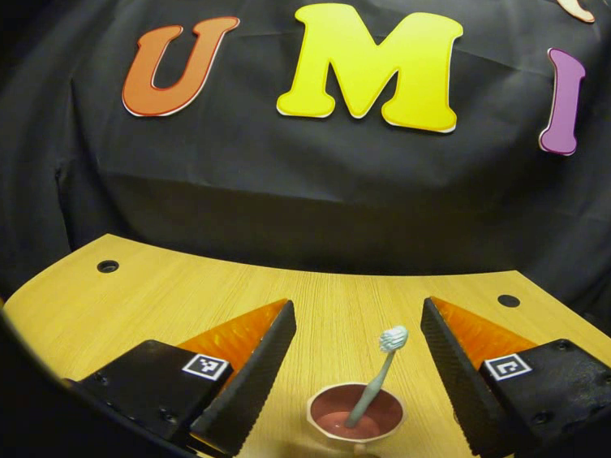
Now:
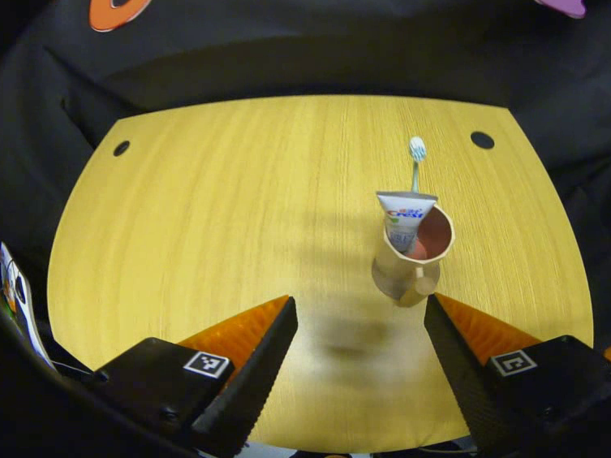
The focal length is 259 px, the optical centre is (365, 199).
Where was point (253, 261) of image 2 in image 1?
hidden
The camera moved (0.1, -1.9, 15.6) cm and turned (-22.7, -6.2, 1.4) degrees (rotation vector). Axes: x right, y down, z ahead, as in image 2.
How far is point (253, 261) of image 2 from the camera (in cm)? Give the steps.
Match in image 1: hidden, so can't triangulate
Depth by eye ≈ 27.0 cm
